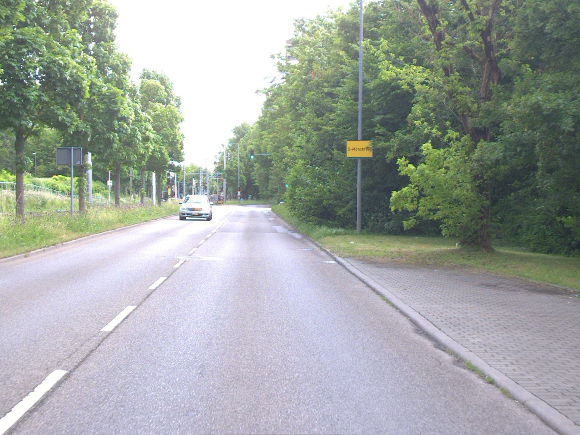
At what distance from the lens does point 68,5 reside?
3587 cm

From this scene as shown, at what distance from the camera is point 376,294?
64.3 ft

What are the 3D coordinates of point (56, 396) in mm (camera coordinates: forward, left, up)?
(9333, 1758, -1341)

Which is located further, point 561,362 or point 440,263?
point 440,263

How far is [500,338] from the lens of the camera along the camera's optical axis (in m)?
13.5

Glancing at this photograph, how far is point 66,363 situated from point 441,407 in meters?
3.63

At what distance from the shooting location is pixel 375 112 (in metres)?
42.2

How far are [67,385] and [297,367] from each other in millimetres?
2196

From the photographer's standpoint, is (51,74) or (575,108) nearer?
(575,108)

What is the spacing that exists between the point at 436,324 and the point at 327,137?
3302 cm

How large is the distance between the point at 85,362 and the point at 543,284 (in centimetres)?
1175

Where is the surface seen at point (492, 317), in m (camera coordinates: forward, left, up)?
(15.73, -2.55, -1.26)

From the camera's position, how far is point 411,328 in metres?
14.7

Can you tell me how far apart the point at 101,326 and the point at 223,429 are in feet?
20.8

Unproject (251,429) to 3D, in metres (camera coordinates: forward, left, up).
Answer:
(8.18, 0.25, -1.39)

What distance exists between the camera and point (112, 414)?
8661mm

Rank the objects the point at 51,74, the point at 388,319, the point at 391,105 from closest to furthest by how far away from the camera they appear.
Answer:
the point at 388,319 < the point at 51,74 < the point at 391,105

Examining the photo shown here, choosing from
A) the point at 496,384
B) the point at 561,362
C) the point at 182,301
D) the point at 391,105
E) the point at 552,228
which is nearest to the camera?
the point at 496,384

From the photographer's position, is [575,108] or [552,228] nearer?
[575,108]

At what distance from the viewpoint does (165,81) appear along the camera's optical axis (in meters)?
74.9

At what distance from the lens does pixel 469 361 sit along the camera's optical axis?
11864mm

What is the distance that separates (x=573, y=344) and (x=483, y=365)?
6.83ft

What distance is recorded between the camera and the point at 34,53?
114 feet
